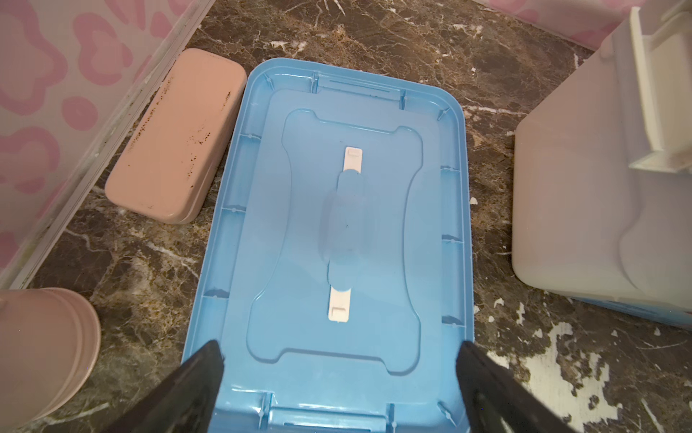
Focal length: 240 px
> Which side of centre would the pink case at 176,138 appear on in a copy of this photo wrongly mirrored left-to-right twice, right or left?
left
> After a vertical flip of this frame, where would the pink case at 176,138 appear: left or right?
left
